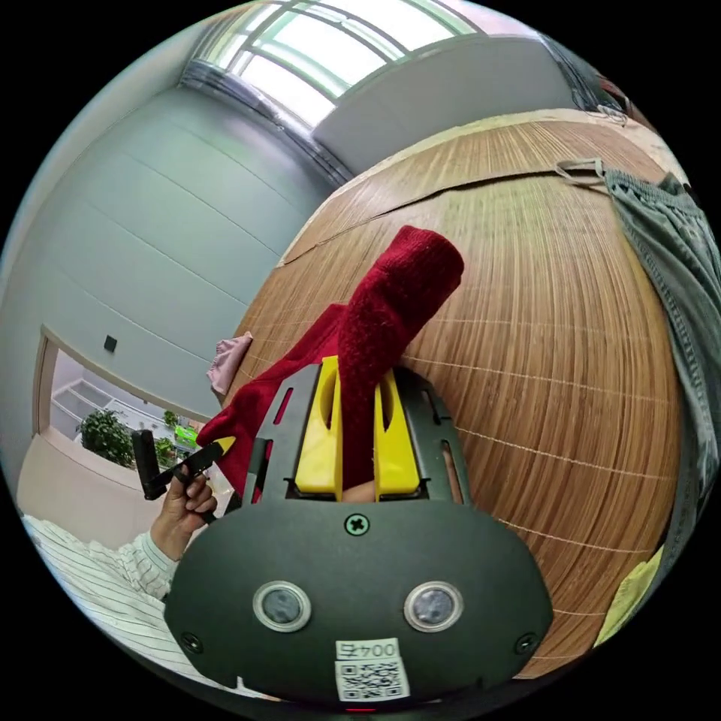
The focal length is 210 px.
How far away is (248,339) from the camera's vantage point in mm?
833

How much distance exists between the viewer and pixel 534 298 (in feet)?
0.65

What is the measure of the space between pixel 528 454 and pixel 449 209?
47.8 cm

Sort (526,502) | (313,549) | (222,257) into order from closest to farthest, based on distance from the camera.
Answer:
(313,549) → (526,502) → (222,257)

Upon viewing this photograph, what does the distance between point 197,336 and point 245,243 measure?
0.90m

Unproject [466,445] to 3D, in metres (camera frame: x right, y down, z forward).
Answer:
(0.108, 0.083, 0.192)

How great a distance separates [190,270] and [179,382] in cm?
91.4

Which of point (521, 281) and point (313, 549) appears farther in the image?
point (521, 281)

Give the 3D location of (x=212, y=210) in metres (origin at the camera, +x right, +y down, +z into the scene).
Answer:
(-1.243, -1.284, 1.191)

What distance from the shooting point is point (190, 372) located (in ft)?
4.62

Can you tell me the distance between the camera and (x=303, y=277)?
2.381 ft

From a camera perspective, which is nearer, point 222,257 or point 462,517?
point 462,517

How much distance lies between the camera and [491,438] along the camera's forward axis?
178 mm

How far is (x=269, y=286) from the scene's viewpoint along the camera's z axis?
1050mm

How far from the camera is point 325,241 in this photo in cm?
76.3

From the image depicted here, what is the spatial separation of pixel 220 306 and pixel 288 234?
37.78 inches

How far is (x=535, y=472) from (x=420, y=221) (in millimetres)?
509

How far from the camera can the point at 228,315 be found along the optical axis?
1.56 metres

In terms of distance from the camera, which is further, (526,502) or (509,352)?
(509,352)

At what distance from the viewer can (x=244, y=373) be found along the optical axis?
2.391 ft

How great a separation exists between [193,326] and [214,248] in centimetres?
66.2

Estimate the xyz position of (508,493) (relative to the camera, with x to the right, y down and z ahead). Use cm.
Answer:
(13.7, 12.0, 14.4)

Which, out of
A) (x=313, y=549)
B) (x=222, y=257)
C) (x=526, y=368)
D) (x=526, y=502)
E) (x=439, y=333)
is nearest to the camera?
(x=313, y=549)
